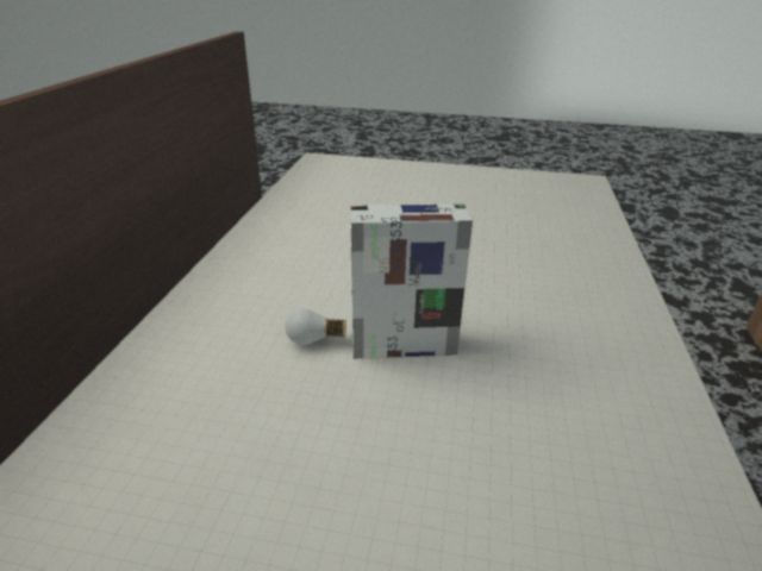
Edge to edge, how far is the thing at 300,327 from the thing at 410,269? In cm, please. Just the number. 0.7
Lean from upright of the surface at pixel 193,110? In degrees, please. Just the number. 0
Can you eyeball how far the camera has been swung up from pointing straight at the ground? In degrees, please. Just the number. 58
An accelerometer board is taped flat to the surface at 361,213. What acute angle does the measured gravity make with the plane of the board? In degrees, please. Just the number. 90
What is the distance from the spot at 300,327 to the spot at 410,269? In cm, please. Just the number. 16.5
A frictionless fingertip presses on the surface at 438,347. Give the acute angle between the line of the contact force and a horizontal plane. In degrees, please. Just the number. 0
